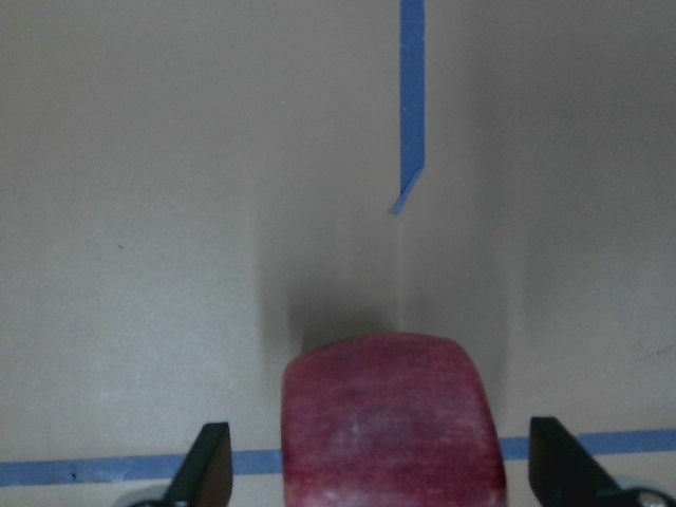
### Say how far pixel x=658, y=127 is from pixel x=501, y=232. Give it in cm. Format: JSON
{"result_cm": 8}

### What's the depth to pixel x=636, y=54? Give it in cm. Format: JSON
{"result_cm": 20}

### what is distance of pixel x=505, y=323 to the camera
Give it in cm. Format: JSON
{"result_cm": 20}

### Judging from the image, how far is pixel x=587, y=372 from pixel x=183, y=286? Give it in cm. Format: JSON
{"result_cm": 17}

